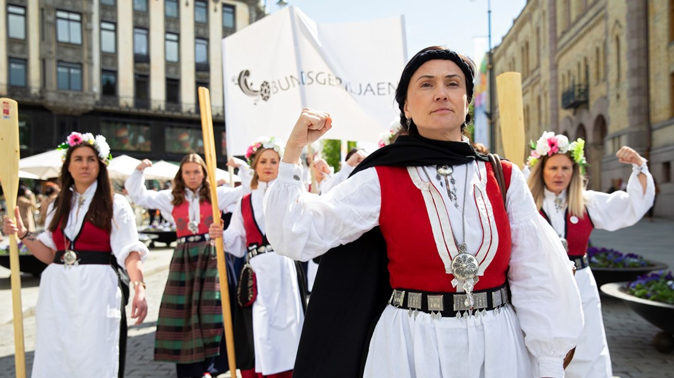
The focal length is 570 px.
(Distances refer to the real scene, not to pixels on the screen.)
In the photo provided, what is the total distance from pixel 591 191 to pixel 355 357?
336 centimetres

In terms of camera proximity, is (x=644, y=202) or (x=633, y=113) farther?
(x=633, y=113)

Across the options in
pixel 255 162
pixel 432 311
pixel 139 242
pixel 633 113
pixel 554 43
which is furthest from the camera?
pixel 554 43

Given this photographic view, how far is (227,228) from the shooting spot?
19.5 feet

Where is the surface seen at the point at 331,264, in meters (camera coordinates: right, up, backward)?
(-0.02, -0.30, -2.29)

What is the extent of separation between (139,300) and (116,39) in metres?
38.2

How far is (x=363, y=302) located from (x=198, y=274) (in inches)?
145

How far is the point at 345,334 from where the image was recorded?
2.22 m

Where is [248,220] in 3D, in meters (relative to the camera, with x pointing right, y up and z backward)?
(-0.77, -0.28, -4.94)

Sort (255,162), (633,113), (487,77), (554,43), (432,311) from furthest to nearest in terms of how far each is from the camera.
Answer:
(487,77) → (554,43) → (633,113) → (255,162) → (432,311)

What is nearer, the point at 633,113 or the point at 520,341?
the point at 520,341

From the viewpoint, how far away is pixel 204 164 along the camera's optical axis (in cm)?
604

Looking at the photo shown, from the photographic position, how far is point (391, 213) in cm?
216

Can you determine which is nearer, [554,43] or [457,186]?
[457,186]

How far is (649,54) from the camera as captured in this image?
863 inches

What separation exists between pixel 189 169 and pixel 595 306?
392 cm

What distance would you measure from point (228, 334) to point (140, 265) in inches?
33.3

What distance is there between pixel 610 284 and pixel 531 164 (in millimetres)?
2602

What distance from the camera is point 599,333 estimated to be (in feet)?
13.0

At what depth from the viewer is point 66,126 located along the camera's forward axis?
3622 centimetres

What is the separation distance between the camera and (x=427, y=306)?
2115 millimetres

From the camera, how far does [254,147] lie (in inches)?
212

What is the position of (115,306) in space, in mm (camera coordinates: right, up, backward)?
(-1548, -820, -3992)
